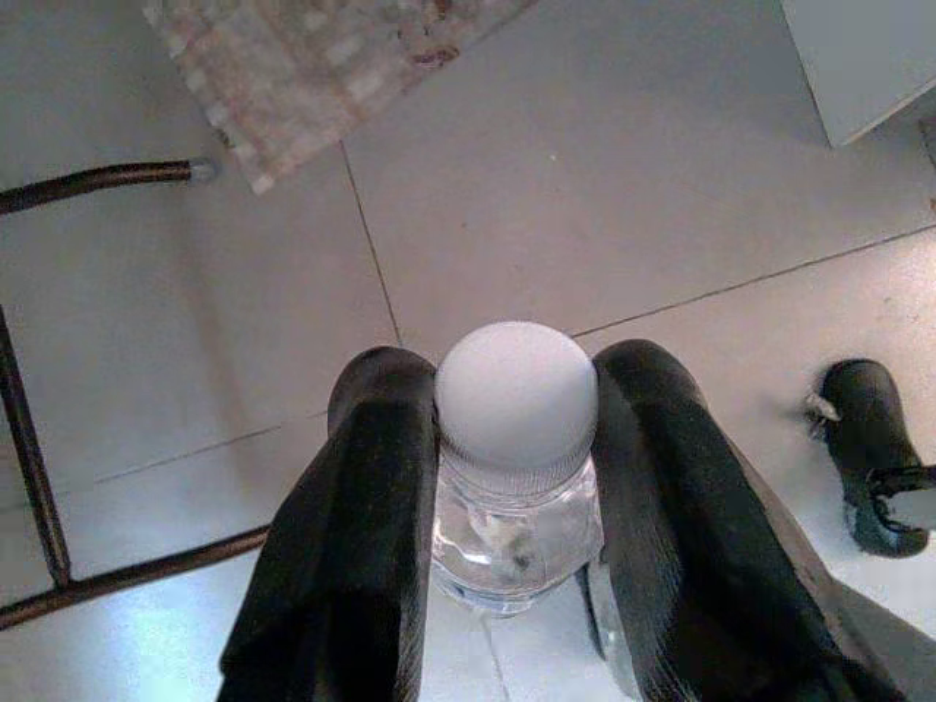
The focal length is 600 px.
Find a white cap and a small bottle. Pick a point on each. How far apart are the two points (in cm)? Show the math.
White cap: pixel (515, 383), depth ≈ 9.1 cm
Small bottle: pixel (518, 522), depth ≈ 10.8 cm
Difference across the image ≈ 2.6 cm
Depth difference = 10.8 − 9.1 = 1.7 cm
Distance = √(difference across the image² + depth difference²) = √(2.6² + 1.7²) = 3.1 cm
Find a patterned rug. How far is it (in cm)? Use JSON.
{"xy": [284, 73], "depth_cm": 67.9}
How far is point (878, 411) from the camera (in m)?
0.568
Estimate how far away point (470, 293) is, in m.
0.655
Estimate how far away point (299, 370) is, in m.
0.680
